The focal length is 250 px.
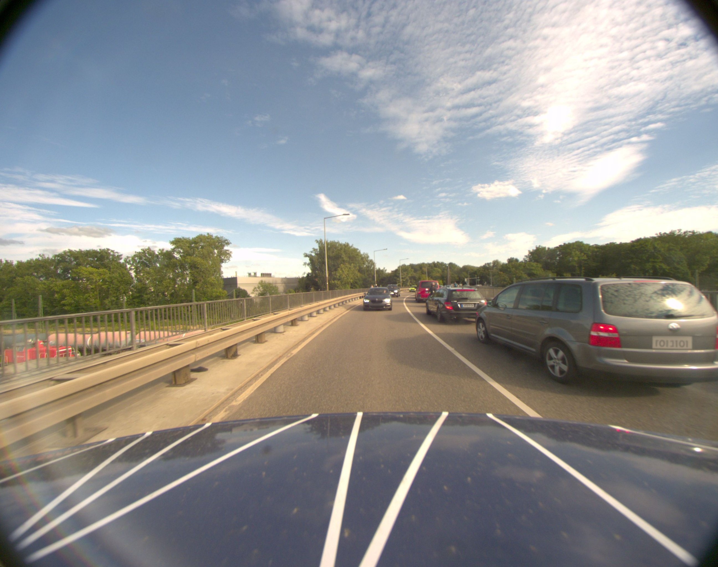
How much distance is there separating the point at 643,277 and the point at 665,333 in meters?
110

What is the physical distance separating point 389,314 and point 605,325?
11.3 meters

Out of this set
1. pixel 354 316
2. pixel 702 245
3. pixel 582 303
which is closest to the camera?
pixel 582 303

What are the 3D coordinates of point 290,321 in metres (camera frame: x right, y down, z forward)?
(-2.15, 1.09, 7.74)

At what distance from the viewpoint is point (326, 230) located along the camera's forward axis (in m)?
25.9

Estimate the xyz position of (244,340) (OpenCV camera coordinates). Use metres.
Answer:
(-2.33, 1.10, 5.09)

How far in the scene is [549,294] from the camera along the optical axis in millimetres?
4226

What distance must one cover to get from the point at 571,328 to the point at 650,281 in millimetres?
111944

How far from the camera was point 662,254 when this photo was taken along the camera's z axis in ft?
253

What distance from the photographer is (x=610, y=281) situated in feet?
231

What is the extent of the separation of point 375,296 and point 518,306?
37.8 ft

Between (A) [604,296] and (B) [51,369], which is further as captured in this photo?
(B) [51,369]

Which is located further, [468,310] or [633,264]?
[633,264]

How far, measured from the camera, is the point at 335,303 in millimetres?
15222

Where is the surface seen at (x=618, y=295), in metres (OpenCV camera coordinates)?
(3.41, 0.12, 3.33)

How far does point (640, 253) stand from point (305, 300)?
10811cm

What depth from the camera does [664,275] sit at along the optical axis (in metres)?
75.8

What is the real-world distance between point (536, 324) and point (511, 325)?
0.81m

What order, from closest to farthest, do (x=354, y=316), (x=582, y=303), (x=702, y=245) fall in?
(x=582, y=303) < (x=354, y=316) < (x=702, y=245)

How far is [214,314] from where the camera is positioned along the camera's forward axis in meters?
8.82

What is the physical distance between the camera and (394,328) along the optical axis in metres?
9.59

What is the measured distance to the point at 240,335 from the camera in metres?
5.65

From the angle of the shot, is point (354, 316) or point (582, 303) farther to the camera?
point (354, 316)
